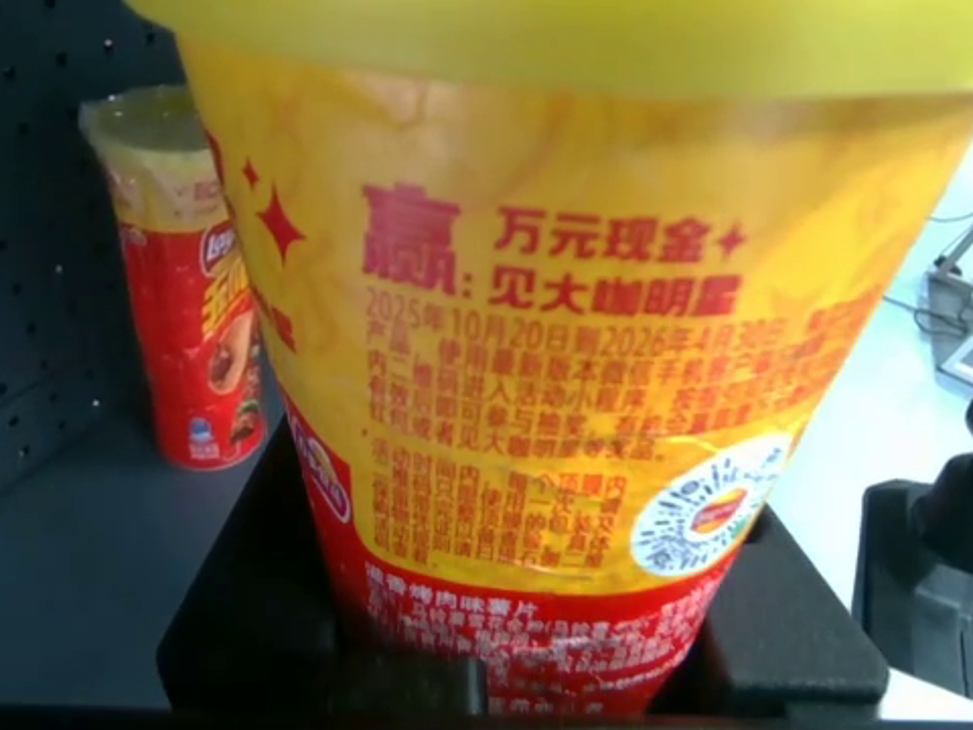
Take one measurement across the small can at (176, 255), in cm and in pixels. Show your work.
Physical size: about 20.1 cm
Endpoints: (137, 90), (228, 467)
Size in the image = sqrt((228 - 137)^2 + (467 - 90)^2) = 388 px
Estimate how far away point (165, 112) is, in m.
0.275
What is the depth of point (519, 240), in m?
0.040
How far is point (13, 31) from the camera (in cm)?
26.0
